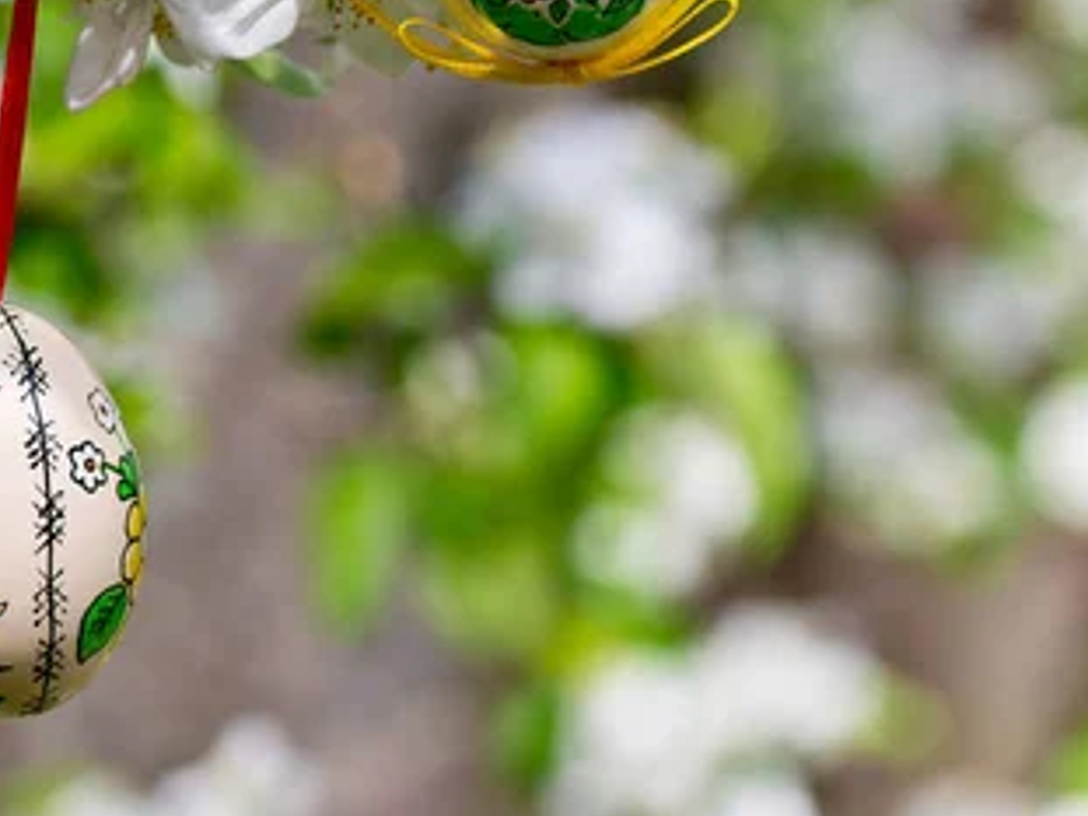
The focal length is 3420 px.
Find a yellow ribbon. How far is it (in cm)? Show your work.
Pixel: (596, 68)
Edges: (411, 54), (736, 12)
Apparent size = sqrt((736 - 411)**2 + (54 - 12)**2) = 328 px
Real size ~ 4.6 cm
Distance from the camera = focal length * real size / apparent size = 3420 * 4.6 / 328 = 48.0 cm
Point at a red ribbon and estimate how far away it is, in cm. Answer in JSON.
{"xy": [19, 61], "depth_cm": 47.2}
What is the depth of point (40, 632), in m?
0.462
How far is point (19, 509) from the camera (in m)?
0.461
